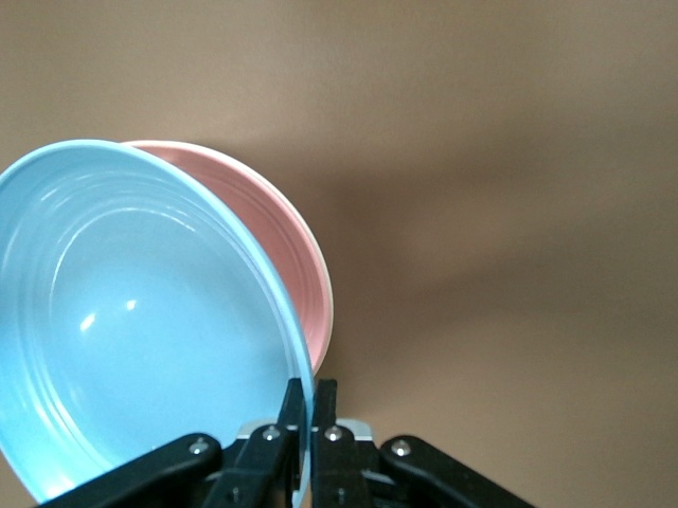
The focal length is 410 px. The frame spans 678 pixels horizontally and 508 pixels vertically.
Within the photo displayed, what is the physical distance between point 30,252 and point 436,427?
0.267m

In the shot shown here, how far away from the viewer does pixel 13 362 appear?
17.4 centimetres

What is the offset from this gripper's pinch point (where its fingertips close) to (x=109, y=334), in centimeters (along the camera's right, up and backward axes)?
(-8.9, 2.6, -1.0)

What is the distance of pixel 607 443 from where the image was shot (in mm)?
279

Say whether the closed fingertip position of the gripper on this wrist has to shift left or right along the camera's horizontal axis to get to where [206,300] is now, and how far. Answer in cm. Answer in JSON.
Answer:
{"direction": "left", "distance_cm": 4.4}

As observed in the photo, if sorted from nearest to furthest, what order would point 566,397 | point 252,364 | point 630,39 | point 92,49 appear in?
point 252,364 → point 630,39 → point 92,49 → point 566,397

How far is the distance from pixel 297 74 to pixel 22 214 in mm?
155

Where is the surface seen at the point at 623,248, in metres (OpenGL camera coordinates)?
(0.166, 0.004, -0.239)

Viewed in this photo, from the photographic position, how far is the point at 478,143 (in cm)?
23.4

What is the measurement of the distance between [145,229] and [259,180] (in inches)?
3.43

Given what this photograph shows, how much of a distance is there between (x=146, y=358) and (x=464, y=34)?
8.88 inches

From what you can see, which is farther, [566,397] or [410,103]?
[566,397]

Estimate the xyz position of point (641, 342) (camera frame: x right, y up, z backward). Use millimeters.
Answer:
(188, -54, -254)

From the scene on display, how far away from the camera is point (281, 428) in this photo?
12.1cm

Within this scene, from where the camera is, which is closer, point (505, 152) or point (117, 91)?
point (505, 152)

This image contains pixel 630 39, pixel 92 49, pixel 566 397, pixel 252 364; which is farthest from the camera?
pixel 566 397

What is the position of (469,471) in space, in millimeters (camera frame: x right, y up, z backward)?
(31, -53, -100)

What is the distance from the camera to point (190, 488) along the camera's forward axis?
0.338 feet

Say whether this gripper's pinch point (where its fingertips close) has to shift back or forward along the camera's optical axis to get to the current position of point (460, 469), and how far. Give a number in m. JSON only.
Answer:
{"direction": "back", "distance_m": 0.063}

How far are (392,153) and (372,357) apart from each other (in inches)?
5.44

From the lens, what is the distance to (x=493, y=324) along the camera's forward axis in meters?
0.266

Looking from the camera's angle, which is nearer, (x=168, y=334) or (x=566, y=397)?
(x=168, y=334)

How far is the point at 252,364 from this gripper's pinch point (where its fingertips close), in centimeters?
3.0

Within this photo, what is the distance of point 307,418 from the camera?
142 mm

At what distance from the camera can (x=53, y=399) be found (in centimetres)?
17.9

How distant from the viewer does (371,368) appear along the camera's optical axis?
28.9cm

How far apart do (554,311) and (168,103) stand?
0.275 meters
